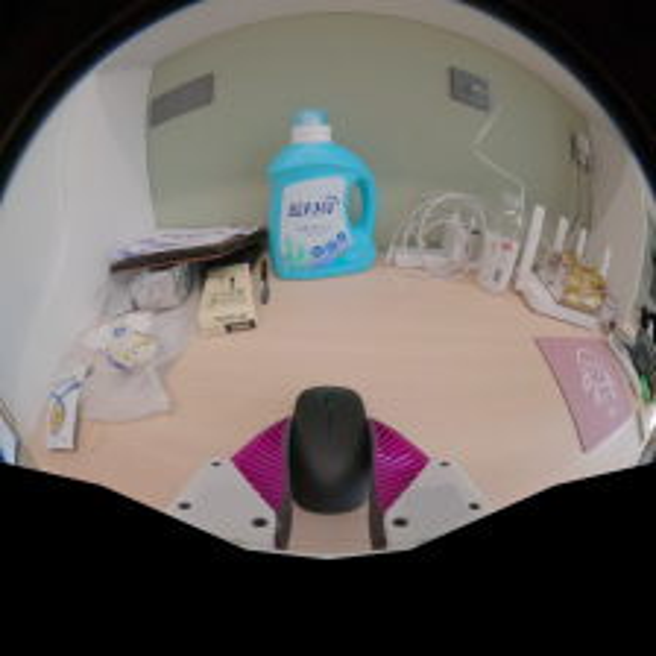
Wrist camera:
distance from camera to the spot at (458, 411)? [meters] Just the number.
0.219

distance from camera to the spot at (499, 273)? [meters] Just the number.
0.361

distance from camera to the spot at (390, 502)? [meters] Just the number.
0.074

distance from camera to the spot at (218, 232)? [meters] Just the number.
0.421

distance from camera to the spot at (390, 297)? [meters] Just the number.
0.377

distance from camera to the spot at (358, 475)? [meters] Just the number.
0.116

